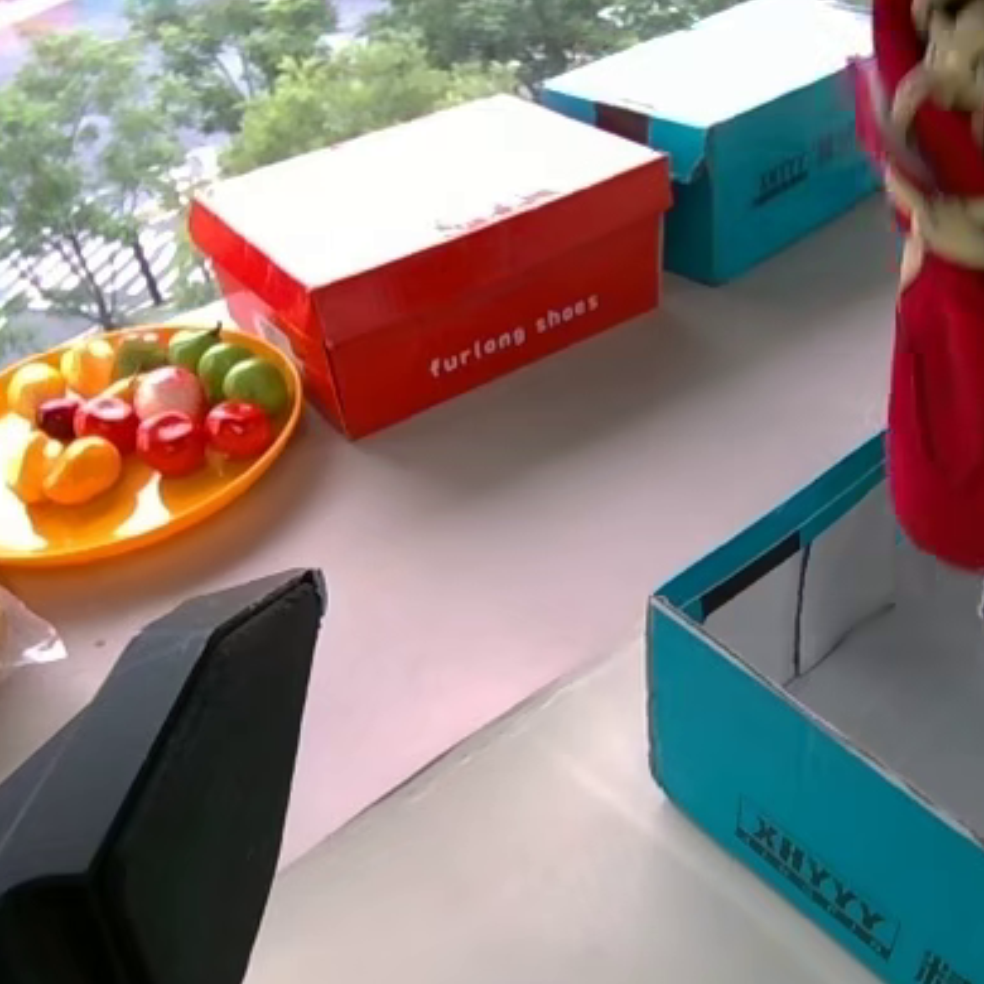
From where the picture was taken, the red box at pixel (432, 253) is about 45 cm away.
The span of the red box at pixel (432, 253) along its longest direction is 22 cm.
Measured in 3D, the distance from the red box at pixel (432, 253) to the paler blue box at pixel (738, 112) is 19 cm.
